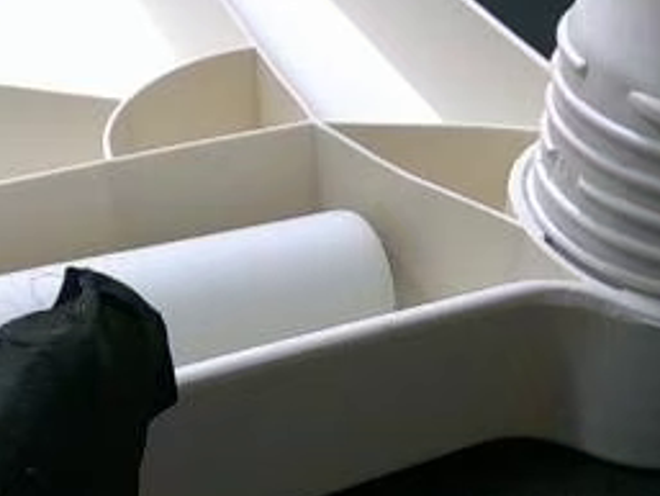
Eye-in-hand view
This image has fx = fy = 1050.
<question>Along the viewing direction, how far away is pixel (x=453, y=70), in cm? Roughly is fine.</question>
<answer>24</answer>
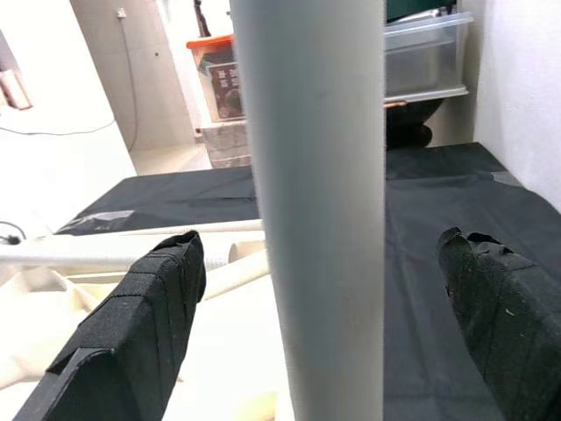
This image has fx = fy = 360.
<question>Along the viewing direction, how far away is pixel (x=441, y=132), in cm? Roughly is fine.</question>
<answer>92</answer>
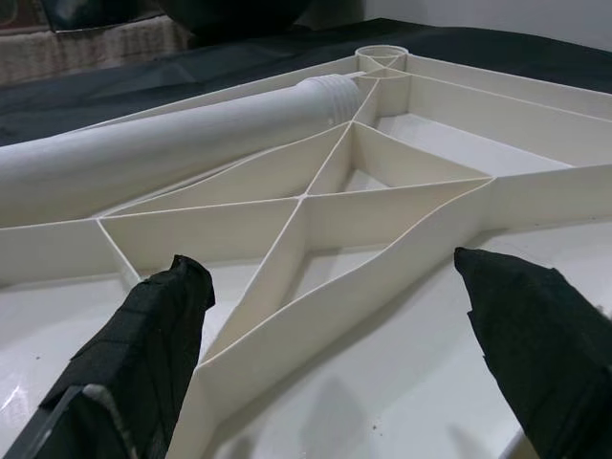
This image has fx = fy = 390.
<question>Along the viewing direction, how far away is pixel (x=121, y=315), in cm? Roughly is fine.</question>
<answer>7</answer>
